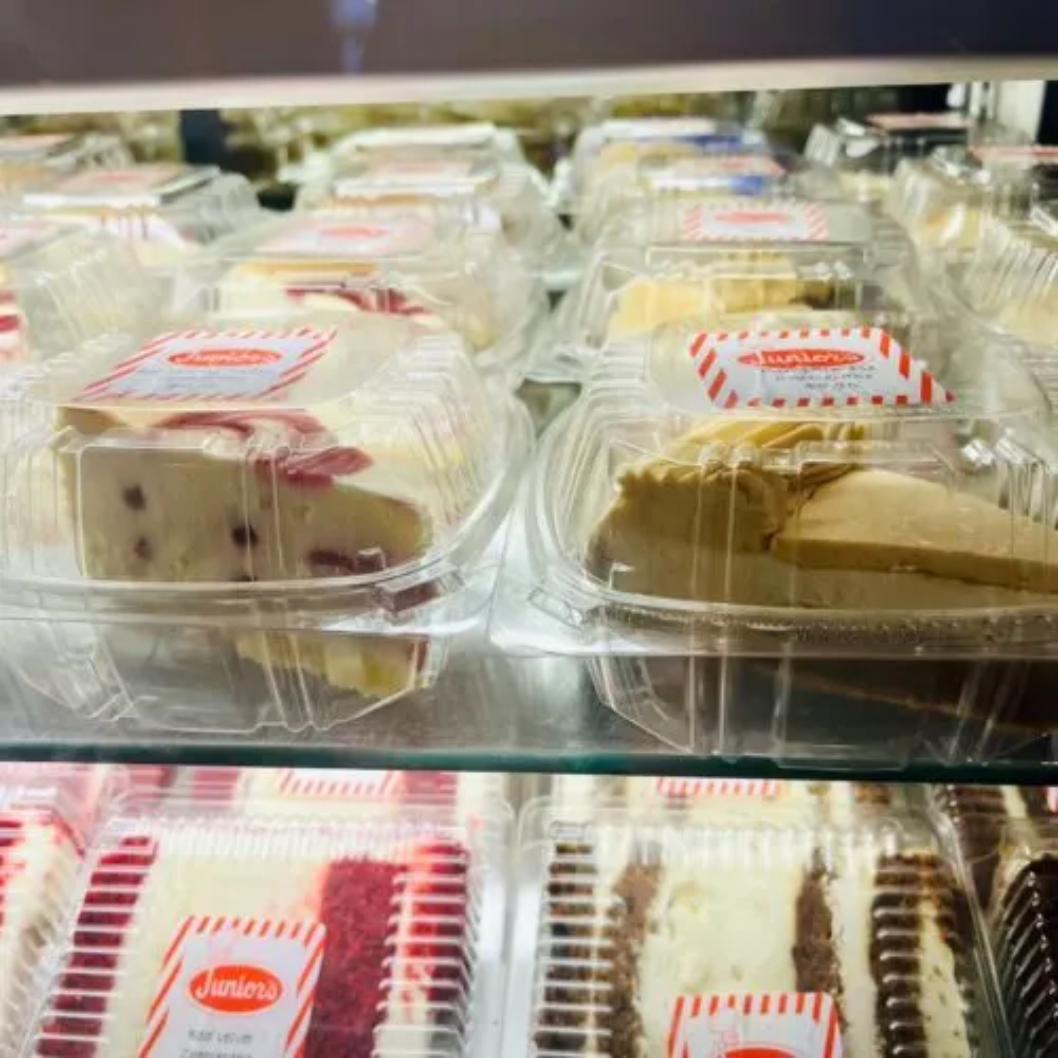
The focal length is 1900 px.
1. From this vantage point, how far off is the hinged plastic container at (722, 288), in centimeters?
I'd estimate 72.0 cm.
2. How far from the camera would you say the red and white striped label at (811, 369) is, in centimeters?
I'd say 59.9 cm.
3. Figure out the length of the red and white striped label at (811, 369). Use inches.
Roughly 3.3 in at its longest.
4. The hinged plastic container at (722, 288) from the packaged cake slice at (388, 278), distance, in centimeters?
About 12.9 cm apart.
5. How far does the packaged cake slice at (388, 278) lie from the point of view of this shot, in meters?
About 0.738 m from the camera.
